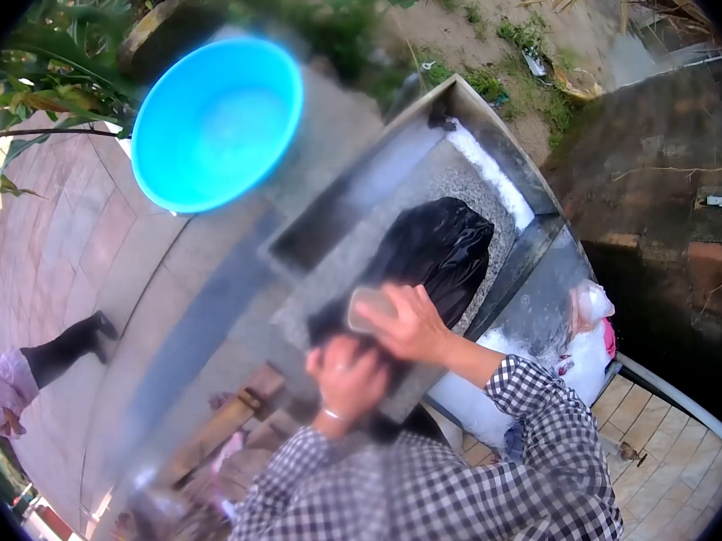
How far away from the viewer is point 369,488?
20.9 cm

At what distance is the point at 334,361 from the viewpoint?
0.393 metres

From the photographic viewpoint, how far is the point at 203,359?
46.89 inches

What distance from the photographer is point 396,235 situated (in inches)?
18.73

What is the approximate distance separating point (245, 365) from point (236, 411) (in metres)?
0.261

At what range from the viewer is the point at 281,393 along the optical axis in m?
1.221

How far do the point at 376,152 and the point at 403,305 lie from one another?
1.187 ft

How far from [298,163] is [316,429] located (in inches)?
20.43

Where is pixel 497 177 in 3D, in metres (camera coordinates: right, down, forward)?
(0.326, -0.223, 0.580)

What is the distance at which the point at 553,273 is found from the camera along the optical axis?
0.532 meters

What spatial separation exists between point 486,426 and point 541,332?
25.7 centimetres

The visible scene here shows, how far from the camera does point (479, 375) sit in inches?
14.13

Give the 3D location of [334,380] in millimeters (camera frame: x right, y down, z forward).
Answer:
(-39, 164, 391)

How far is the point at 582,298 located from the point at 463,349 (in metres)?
0.454

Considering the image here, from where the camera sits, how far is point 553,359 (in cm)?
55.3

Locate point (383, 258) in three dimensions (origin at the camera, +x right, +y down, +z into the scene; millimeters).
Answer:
(36, -20, 454)

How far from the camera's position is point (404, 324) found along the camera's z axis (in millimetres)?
391
